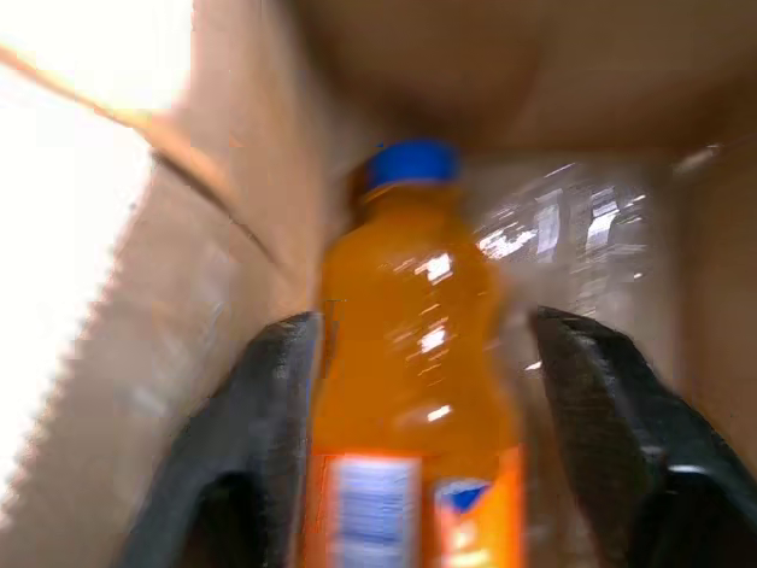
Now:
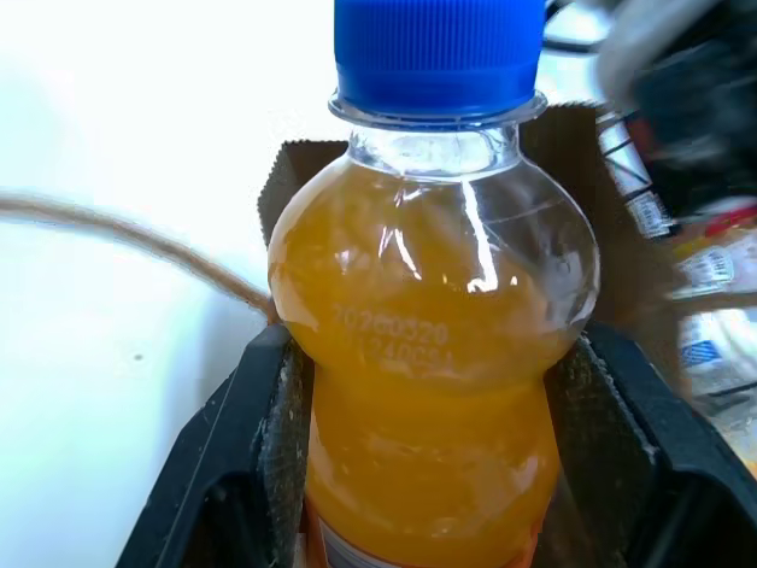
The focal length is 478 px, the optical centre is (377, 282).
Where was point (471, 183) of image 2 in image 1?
moved
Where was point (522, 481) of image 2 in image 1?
moved
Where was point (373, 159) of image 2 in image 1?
moved
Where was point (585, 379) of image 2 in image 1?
on the gripper
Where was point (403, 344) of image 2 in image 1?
moved
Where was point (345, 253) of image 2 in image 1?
moved
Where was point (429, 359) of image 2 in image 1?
moved
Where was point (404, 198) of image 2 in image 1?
moved
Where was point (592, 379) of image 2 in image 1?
on the gripper
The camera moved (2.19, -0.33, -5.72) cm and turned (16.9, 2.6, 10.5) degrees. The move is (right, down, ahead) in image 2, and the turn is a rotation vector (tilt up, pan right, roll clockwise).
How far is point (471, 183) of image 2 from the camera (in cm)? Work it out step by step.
In image 1: it moved, so can't triangulate
Depth by eye ~ 7.1 cm
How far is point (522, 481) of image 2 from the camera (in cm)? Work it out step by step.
In image 1: it moved, so can't triangulate
Depth by eye ~ 8.9 cm
